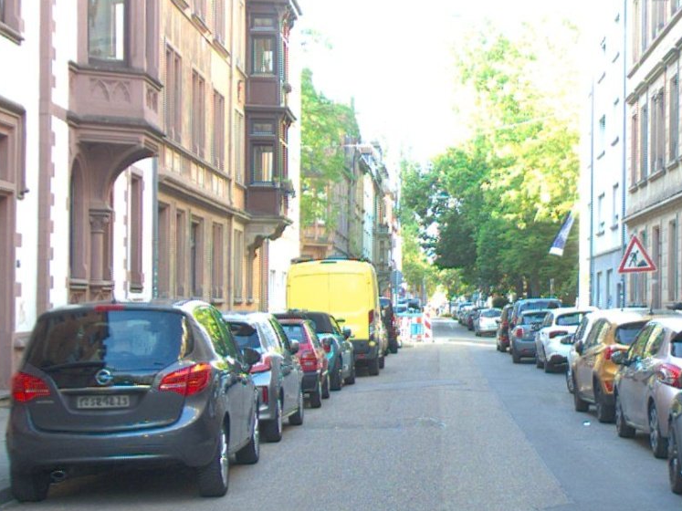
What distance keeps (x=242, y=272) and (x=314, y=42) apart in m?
30.3

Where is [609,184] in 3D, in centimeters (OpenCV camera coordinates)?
(959, -242, 5222)

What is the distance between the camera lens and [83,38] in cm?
2468

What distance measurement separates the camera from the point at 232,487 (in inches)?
479

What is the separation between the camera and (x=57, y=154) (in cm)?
2315

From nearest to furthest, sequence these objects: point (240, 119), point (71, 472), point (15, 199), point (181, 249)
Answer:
point (71, 472) → point (15, 199) → point (181, 249) → point (240, 119)

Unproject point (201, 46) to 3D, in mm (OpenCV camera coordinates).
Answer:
(-3503, -5021, 38083)

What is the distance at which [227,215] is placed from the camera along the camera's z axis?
41964mm

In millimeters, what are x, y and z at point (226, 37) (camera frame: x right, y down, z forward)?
(-3185, -5840, 42327)

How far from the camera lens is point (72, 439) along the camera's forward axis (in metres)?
11.9

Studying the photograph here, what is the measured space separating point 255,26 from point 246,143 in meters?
3.59

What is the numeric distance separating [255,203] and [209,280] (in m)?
7.59

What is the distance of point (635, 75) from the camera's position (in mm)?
44810

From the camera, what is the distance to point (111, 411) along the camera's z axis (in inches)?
466

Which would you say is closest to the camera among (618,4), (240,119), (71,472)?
(71,472)

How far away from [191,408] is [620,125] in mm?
38694

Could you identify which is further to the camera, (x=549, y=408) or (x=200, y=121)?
(x=200, y=121)

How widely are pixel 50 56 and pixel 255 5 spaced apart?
2400 centimetres

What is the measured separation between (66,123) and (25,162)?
1.97 metres

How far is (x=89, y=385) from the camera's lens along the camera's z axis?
11875 millimetres

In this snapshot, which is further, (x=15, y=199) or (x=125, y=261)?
(x=125, y=261)

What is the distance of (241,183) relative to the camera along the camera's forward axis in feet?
150

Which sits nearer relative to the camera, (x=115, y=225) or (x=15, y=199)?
(x=15, y=199)
